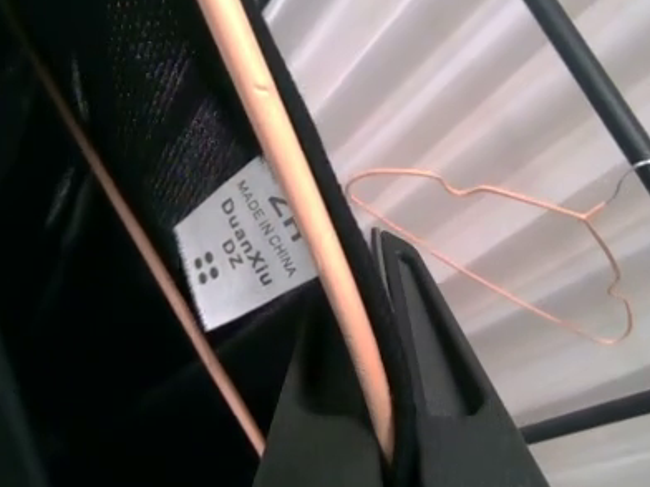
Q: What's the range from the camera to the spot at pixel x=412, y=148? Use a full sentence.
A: Measured from the camera, the spot at pixel x=412, y=148 is 4.8 feet away.
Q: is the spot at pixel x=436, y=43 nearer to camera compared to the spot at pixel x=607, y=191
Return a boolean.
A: False
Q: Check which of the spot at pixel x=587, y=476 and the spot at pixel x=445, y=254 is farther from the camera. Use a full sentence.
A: Between the spot at pixel x=587, y=476 and the spot at pixel x=445, y=254, the one lying at greater depth is the spot at pixel x=445, y=254.
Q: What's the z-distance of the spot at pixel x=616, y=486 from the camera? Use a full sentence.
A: In this image, the depth of the spot at pixel x=616, y=486 is roughly 3.9 feet.
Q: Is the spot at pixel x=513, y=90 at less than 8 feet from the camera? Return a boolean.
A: True
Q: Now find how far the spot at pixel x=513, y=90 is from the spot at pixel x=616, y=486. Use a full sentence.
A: The spot at pixel x=513, y=90 lies at a distance from the spot at pixel x=616, y=486 of about 3.0 feet.
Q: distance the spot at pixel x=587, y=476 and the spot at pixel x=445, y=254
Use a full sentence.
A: As the crow flies, the spot at pixel x=587, y=476 to the spot at pixel x=445, y=254 is 2.1 feet.
